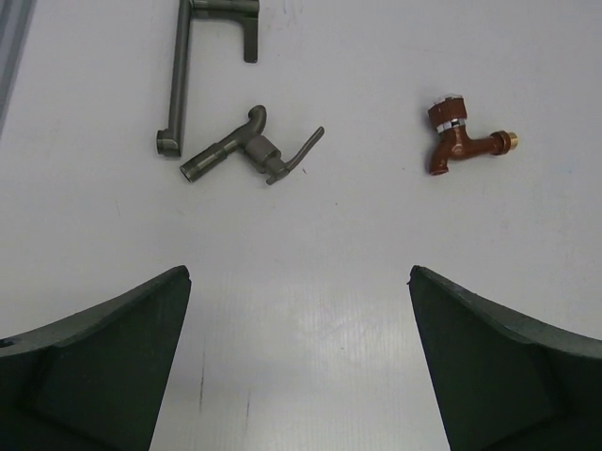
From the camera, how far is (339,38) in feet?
1.396

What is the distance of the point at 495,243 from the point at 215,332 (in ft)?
0.983

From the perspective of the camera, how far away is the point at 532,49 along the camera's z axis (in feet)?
1.526

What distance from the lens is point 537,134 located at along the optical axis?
0.434 m

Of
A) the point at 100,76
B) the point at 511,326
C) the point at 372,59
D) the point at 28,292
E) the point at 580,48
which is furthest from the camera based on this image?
the point at 580,48

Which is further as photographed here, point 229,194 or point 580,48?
point 580,48

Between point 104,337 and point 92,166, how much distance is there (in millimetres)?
319

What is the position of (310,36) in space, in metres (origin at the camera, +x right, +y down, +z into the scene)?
(0.009, -0.224, 0.421)

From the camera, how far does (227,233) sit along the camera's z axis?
354mm

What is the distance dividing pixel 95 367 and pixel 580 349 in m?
0.101

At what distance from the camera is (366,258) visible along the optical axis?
36.7 centimetres

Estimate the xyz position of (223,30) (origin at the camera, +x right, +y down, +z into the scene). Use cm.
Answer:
(-8.9, -22.3, 40.6)

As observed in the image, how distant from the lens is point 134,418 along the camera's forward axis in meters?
0.102

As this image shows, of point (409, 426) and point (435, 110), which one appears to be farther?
point (435, 110)

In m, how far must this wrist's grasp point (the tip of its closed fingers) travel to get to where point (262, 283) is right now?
0.204

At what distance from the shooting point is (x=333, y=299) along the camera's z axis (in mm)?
353

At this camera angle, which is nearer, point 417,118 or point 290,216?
point 290,216

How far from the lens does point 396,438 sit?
0.330 metres

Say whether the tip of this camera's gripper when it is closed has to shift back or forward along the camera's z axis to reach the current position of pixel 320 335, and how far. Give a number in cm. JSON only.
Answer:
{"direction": "forward", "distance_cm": 19.4}

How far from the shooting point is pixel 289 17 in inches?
16.67

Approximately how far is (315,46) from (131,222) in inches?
10.94

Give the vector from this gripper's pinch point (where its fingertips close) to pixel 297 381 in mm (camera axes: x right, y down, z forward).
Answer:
(-3, 118, 181)

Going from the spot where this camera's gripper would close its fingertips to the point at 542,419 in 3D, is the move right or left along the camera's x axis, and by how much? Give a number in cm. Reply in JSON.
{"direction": "right", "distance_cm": 4.7}

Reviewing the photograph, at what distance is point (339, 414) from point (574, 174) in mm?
381

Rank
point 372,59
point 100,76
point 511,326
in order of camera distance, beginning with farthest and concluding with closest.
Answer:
point 372,59, point 100,76, point 511,326

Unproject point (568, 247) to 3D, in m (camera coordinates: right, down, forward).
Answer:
(0.293, 0.018, 0.403)

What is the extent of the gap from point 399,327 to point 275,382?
12.8 centimetres
